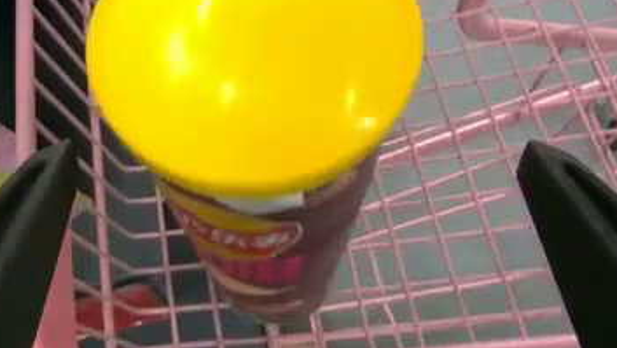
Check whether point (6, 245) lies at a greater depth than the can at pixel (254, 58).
no
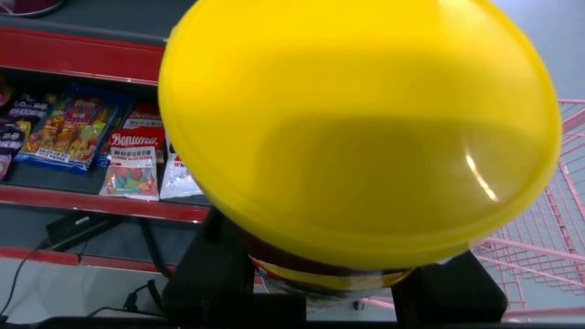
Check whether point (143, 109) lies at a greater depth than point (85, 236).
no
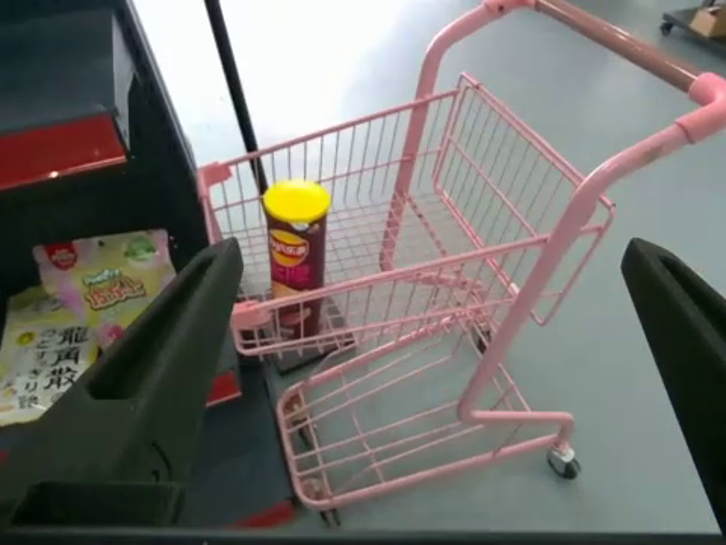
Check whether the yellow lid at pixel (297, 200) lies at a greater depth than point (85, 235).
no
